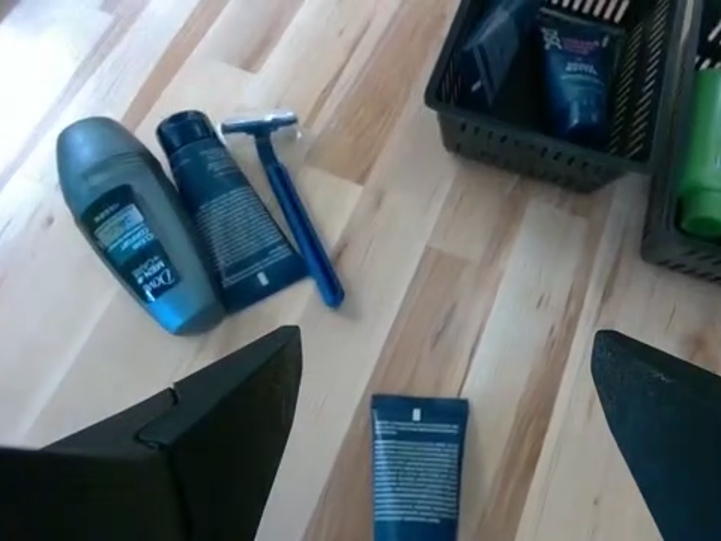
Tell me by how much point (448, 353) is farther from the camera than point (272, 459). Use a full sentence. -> How much farther point (448, 353) is than point (272, 459) from the camera: 147 mm.
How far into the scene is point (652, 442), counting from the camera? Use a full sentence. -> The camera sees point (652, 442) at a depth of 80 mm.
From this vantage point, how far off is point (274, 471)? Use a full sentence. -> The photo places point (274, 471) at a depth of 93 mm.
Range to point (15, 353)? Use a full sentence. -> The camera sees point (15, 353) at a depth of 247 mm.
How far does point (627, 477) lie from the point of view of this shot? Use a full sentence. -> Point (627, 477) has a depth from the camera of 215 mm.
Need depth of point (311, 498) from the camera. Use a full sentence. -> Point (311, 498) is at a depth of 219 mm.
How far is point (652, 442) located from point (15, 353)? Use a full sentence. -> From point (652, 442) to point (15, 353) it is 273 mm.
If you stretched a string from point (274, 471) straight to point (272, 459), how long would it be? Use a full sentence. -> distance from point (274, 471) to point (272, 459) is roughly 3 mm
